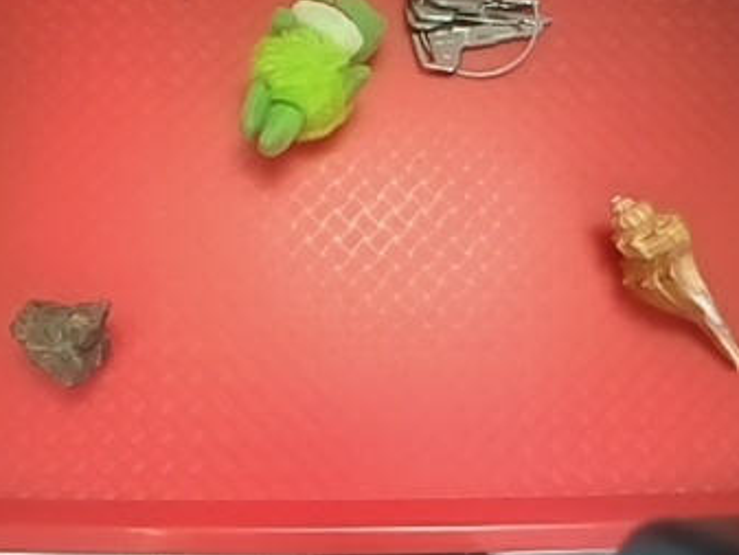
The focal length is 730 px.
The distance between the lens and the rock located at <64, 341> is 257mm.
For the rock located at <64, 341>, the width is 32mm.
